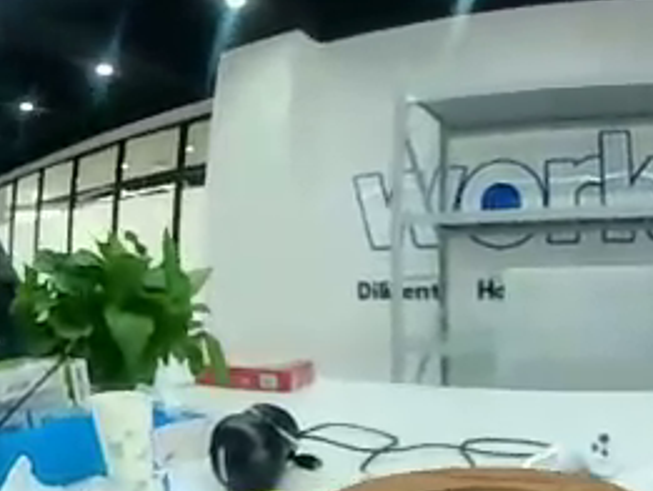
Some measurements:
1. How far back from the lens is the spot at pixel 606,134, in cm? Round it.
232 cm
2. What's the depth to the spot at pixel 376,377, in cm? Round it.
294 cm
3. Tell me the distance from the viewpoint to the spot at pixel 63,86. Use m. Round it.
4.18 m
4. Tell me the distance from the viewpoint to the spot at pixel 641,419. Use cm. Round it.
67 cm
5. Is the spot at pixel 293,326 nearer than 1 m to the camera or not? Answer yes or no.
no
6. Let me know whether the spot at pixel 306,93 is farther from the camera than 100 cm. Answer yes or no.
yes
